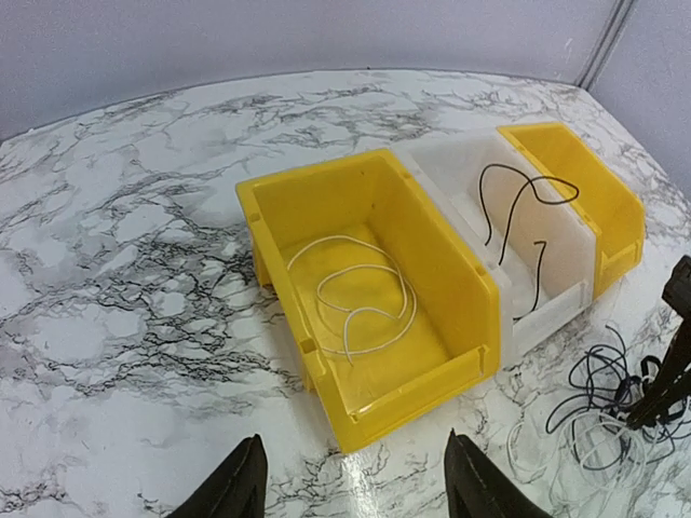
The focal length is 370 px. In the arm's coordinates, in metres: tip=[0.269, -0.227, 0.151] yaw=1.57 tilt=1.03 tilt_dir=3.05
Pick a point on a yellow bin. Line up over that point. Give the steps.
Yellow bin: at (363, 196)
Where the gripper would land: (325, 472)
Gap right in the picture ≈ 0.023 m
Gap up in the picture ≈ 0.201 m
Picture right, in the arm's axes = (cos(yaw), sin(yaw)) = (cos(1.57), sin(1.57)) = (0.001, 1.000)
Picture up, in the arm's axes = (-sin(yaw), cos(yaw)) = (-1.000, 0.001)
Move = gap right × picture right + gap up × picture up = 0.023 × (0.001, 1.000) + 0.201 × (-1.000, 0.001) = (-0.201, 0.023) m
Goal = tip + move = (0.269, -0.227) + (-0.201, 0.023) = (0.068, -0.204) m
Length of the move = √((-0.201)² + 0.023²) = 0.202 m
Already lined up (within 0.02 m)? 0.202 ≥ 0.02, so no
